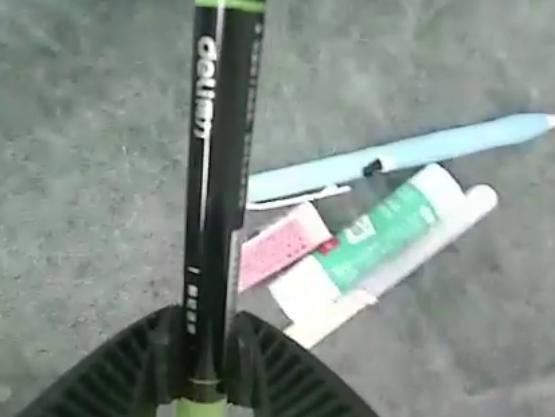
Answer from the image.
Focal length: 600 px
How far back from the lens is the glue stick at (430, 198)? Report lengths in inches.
Its depth is about 9.2 inches.
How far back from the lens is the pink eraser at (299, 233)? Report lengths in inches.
Its depth is about 9.1 inches.
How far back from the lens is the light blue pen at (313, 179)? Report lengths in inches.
Its depth is about 9.4 inches.
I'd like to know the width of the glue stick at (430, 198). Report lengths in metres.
Best guess: 0.019 metres.
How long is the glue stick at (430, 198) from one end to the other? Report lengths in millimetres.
I'd put the glue stick at (430, 198) at 84 millimetres.
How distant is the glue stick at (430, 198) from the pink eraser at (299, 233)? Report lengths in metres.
It comes to 0.053 metres.
